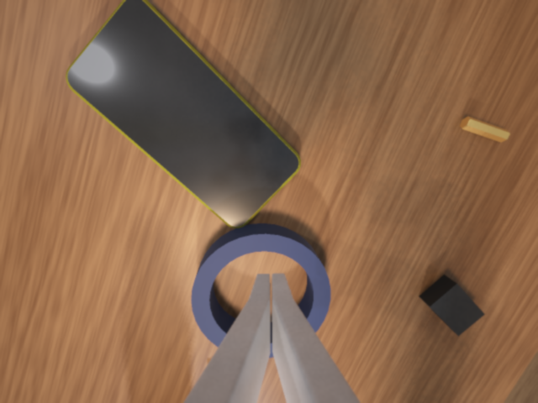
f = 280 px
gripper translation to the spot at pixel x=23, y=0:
left: 15 cm, up: 14 cm, forward: 9 cm
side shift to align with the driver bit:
right: 16 cm
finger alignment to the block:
right: 15 cm, down: 7 cm
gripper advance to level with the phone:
9 cm
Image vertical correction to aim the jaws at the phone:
up
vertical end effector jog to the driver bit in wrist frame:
up: 7 cm
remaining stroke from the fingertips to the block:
10 cm
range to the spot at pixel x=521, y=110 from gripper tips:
24 cm
